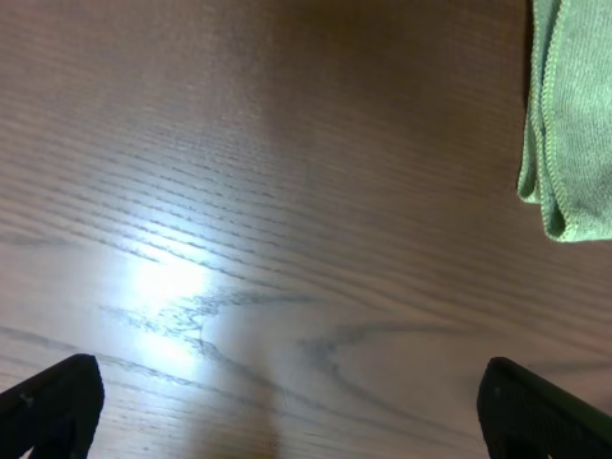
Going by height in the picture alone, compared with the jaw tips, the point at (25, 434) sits lower.
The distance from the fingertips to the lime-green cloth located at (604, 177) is 8.6 inches.
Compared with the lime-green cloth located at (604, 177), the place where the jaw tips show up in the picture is lower.
